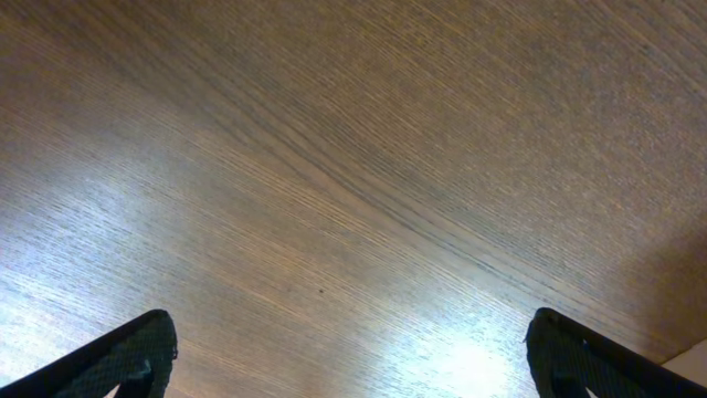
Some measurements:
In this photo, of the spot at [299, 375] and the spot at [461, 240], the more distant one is the spot at [299, 375].
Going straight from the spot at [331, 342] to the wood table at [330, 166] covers 14 centimetres.
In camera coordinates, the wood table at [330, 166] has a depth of 24 centimetres.
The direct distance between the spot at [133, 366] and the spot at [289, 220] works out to 17 centimetres.
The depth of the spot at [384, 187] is 24 centimetres.
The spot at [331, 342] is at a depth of 29 centimetres.
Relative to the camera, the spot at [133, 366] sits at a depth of 8 centimetres.
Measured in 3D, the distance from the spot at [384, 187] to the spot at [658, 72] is 18 centimetres.
